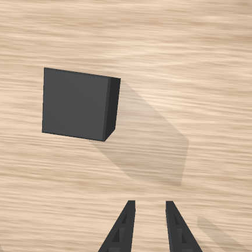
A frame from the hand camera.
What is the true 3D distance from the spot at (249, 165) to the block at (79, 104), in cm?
About 11.3 centimetres.
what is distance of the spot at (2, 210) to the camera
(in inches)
About 6.4 inches.
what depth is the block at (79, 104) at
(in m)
About 0.105 metres.
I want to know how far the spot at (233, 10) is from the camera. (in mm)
About 116 millimetres.
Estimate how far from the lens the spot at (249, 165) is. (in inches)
About 5.2 inches.
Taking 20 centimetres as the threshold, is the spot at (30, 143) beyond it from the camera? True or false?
False.
